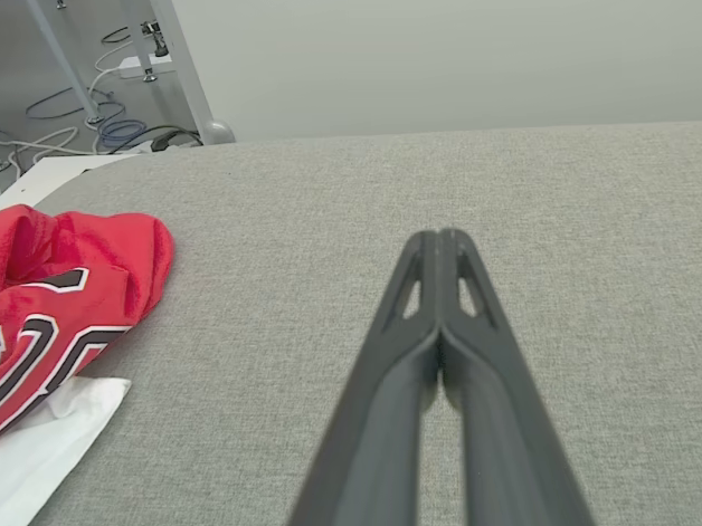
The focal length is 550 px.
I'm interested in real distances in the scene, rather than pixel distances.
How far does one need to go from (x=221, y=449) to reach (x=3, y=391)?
0.10 m

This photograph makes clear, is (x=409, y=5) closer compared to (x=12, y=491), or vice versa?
(x=12, y=491)

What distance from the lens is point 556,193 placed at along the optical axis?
1.145ft

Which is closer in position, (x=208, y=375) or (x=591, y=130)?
(x=208, y=375)

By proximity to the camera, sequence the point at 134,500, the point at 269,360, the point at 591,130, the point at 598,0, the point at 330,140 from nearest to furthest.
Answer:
the point at 134,500 → the point at 269,360 → the point at 591,130 → the point at 330,140 → the point at 598,0

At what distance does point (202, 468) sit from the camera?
10.08 inches

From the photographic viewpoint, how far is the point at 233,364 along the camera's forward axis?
0.29m

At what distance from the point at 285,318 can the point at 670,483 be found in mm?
198

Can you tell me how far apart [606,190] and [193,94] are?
60.2 centimetres

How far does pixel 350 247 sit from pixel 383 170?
9.3 cm

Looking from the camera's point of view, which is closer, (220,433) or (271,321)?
(220,433)

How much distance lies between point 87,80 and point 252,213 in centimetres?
157.4

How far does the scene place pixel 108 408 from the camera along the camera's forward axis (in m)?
0.28

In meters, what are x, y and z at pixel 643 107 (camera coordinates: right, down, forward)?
(0.361, -0.192, 0.623)

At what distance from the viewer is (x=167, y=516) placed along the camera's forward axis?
24.5 centimetres

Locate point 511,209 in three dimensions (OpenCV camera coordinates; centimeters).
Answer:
(10.4, -3.5, 34.5)

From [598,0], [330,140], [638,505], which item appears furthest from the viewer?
[598,0]

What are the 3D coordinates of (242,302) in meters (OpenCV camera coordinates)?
(-0.062, 0.022, 0.327)

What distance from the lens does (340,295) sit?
314 millimetres

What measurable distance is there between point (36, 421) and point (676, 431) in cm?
28.7

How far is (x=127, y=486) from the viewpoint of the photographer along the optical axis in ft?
0.85

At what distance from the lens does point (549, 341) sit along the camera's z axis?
26.6cm

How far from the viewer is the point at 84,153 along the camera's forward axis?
131.5 centimetres
